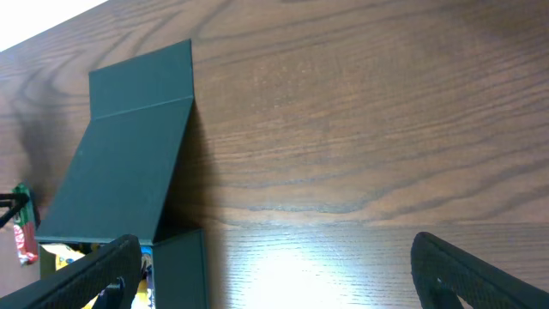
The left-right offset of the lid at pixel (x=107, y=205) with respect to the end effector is 0.194 m left.
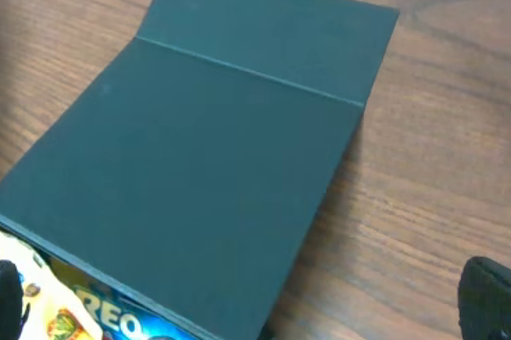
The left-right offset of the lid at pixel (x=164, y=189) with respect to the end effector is 0.045 m left.
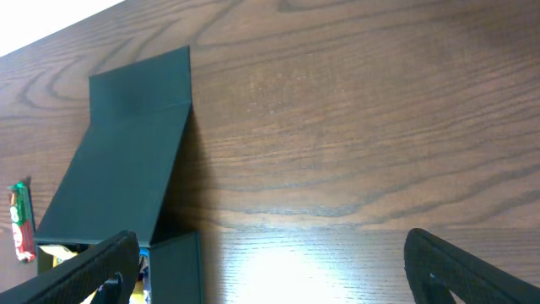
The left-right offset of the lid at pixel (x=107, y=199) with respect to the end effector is 0.196 m left.
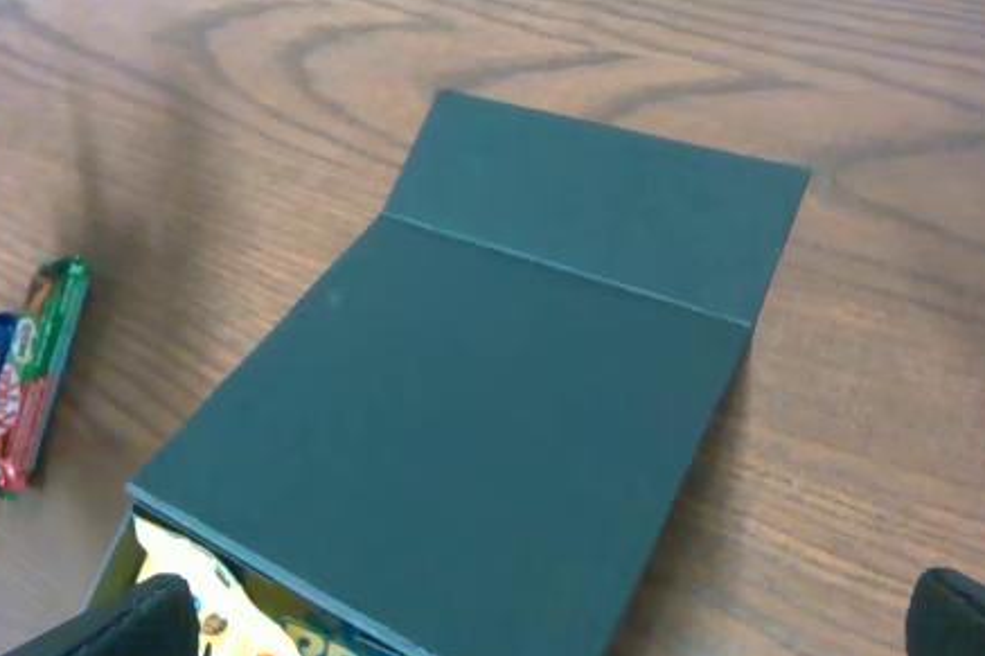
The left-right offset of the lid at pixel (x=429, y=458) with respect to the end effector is 0.046 m left.
